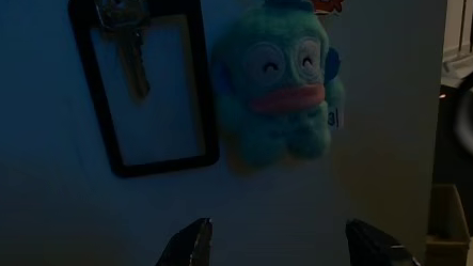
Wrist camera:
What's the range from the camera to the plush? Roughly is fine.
Around 24 cm.
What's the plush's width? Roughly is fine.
Around 8 cm.
